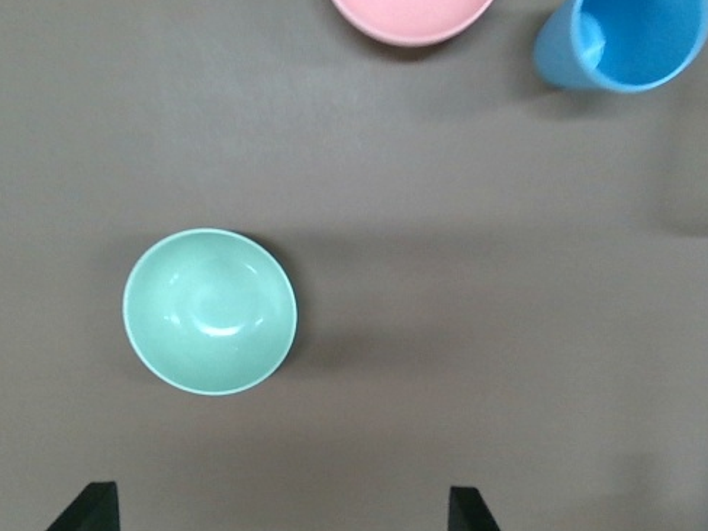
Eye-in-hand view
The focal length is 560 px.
Operator: Would you mind estimating how wide the green bowl @ (209, 309) is (cm)?
Robot: 14cm
Operator: depth from camera for the green bowl @ (209, 309)
Use cm.
Robot: 48cm
